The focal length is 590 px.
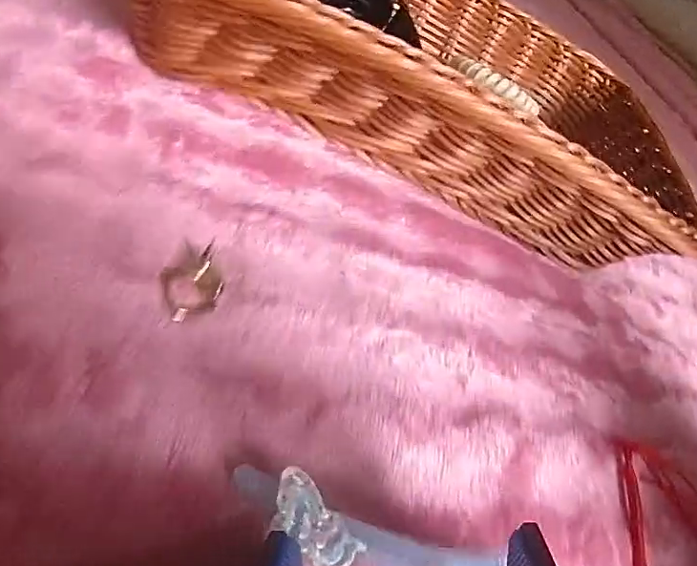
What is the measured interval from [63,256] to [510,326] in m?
0.153

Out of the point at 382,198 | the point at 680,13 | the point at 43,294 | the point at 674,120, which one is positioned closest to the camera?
the point at 43,294

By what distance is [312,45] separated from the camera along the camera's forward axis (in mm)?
190

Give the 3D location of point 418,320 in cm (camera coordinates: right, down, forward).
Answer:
(2.3, 1.2, 19.1)

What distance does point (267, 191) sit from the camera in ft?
0.659

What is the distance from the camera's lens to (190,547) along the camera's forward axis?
11.0 centimetres

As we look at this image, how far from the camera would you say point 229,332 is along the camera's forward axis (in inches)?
6.04

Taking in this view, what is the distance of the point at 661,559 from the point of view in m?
0.167

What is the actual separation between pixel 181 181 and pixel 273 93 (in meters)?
0.063

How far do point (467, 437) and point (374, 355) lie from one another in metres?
0.036

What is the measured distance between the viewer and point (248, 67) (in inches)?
8.46

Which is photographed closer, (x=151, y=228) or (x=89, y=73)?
(x=151, y=228)

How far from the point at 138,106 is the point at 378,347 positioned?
12.5 centimetres

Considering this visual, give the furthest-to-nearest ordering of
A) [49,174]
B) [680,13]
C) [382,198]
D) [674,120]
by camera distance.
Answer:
[680,13], [674,120], [382,198], [49,174]

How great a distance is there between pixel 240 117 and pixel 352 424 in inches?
5.27

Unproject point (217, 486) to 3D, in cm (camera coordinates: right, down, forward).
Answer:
(-3.0, 4.4, 12.2)

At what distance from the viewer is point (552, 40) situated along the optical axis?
0.343 meters

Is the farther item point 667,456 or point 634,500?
point 667,456

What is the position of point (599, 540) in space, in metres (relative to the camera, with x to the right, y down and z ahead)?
(0.079, 0.080, 0.161)

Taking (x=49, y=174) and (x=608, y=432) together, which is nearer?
(x=49, y=174)

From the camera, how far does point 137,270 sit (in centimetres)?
15.3

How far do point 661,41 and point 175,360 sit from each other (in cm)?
138.7

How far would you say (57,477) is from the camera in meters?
0.107
